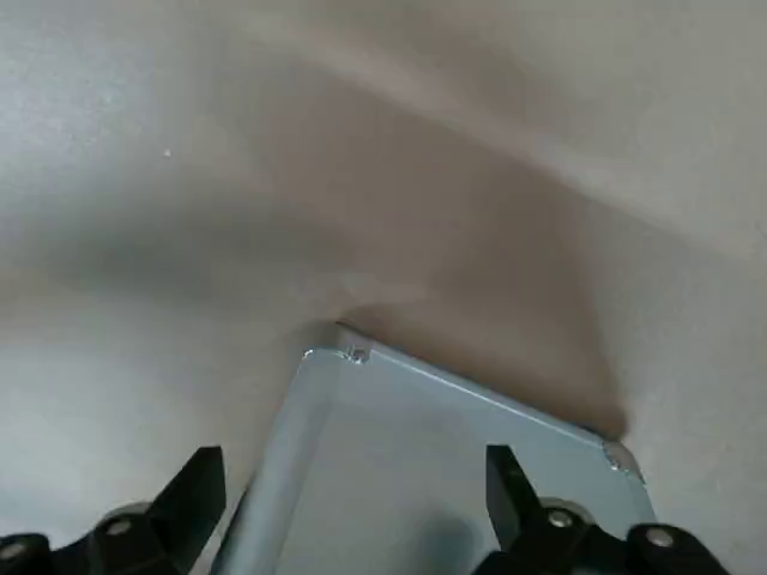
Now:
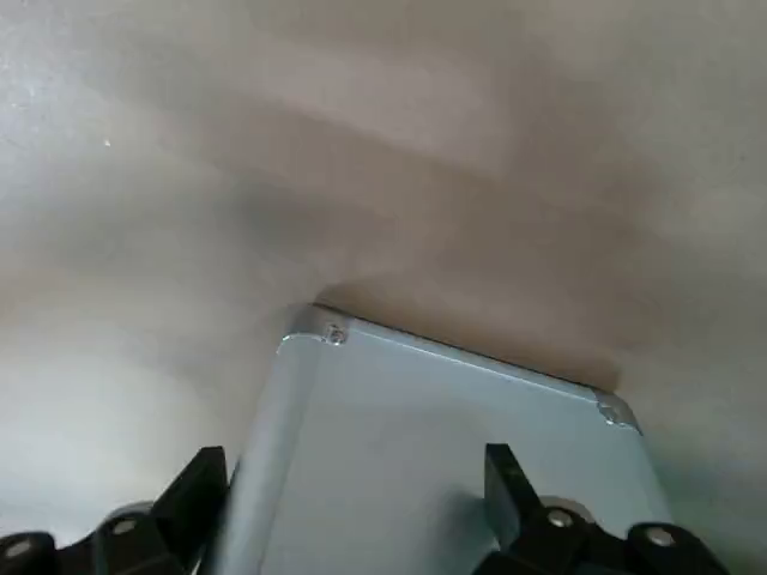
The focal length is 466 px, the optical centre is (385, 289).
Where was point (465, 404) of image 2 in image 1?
[474, 434]
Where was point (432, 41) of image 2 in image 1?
[477, 90]
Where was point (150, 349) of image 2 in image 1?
[169, 352]
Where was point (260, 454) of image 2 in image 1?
[277, 458]
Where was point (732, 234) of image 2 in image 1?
[742, 293]
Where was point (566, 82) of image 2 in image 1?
[596, 138]
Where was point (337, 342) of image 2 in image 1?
[358, 360]
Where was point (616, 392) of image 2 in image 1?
[622, 441]
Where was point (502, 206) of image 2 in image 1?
[526, 247]
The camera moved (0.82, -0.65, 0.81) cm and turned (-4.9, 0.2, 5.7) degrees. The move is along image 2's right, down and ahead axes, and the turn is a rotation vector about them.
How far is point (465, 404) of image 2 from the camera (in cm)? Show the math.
Match in image 1: (474, 434)
Lens distortion: small
With the camera's turn undone = (474, 434) rotated by (4.9, -0.2, -5.7) degrees = (482, 382)
Shift in y = 382 - 404 = -22 px
Pixels from centre = 382 - 289 = 93 px
Depth = (focal length · move down - pixels from centre · move ahead) / shift = (466 · (-0.65) - 93 · 0.81) / (-22) = (-302.9 - 75.33) / (-22) = -378.23 / (-22) = 17.2 cm
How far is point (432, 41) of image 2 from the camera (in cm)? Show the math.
Match in image 1: (477, 90)
Lens distortion: small
With the camera's turn undone = (477, 90) rotated by (4.9, -0.2, -5.7) degrees = (456, 33)
Shift in x = 456 - 432 = 24 px
Pixels from centre = 456 - 385 = 71 px
Depth = (focal length · move right - pixels from centre · move ahead) / shift = (466 · 0.82 - 71 · 0.81) / 24 = (382.12 - 57.51) / 24 = 324.61 / 24 = 13.5 cm
